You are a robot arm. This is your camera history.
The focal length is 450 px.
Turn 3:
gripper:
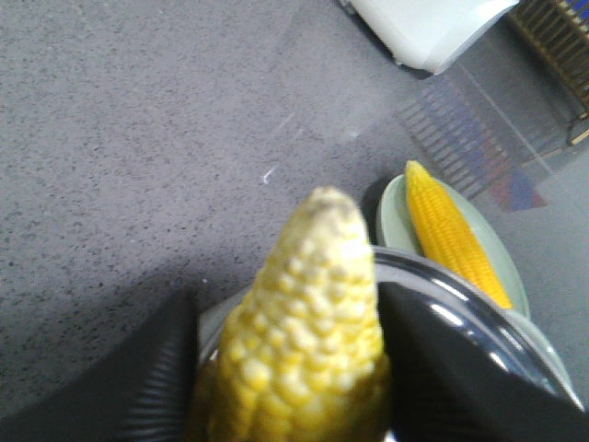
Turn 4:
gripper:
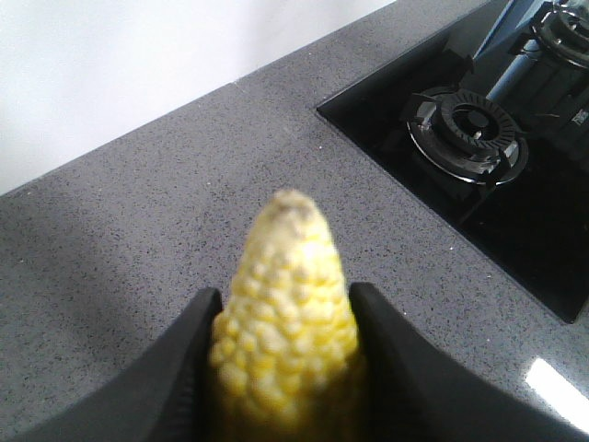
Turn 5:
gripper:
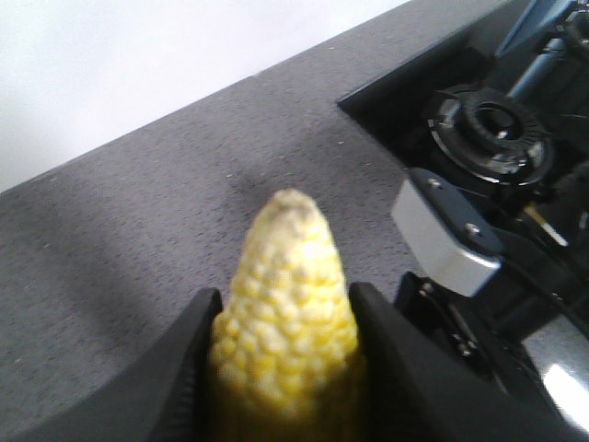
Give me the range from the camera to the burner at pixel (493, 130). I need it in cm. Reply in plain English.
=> 59.0 cm or so.
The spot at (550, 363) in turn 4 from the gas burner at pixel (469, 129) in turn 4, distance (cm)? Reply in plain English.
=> It comes to 29.7 cm.
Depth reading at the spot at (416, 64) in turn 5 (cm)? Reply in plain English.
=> Looks like 68.8 cm.
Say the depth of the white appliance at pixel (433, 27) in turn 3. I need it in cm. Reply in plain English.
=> About 58.6 cm.
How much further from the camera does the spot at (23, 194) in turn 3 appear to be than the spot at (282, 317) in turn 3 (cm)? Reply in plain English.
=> Approximately 16.7 cm.
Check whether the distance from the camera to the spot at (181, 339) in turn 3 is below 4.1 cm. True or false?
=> false
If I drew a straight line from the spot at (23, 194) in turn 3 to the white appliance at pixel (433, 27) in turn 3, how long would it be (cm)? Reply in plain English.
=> 52.2 cm
